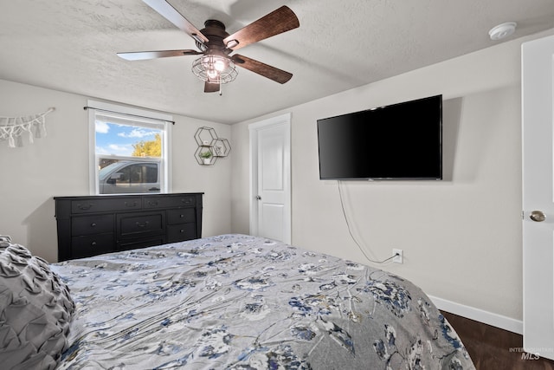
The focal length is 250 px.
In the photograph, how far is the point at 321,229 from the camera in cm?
329

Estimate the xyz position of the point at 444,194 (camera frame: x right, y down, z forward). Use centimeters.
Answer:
(154, 9, 233)

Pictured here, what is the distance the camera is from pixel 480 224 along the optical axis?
214cm

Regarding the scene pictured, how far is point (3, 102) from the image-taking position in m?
2.64

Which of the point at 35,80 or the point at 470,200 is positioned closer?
the point at 470,200

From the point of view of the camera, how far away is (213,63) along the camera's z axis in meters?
1.77

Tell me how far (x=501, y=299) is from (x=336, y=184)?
179 centimetres

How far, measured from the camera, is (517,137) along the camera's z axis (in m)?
1.97

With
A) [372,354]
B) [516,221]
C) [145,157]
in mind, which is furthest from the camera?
[145,157]

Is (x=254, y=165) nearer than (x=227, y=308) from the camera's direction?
No

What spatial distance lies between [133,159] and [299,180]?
93.6 inches

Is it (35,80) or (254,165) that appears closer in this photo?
(35,80)

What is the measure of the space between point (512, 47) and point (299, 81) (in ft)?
5.80

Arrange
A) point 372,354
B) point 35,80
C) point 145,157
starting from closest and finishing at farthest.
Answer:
1. point 372,354
2. point 35,80
3. point 145,157

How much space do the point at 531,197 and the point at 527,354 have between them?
3.54 feet

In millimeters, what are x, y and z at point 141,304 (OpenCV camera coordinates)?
(-572, 504, 1074)

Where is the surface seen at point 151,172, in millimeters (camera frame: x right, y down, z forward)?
(-1872, -181, 3809)

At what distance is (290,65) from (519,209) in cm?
221

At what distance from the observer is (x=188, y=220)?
3635 millimetres

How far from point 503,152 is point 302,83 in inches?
75.3

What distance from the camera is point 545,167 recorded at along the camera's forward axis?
5.47ft

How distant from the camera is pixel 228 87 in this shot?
9.39 feet

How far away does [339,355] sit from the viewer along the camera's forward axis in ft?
2.68
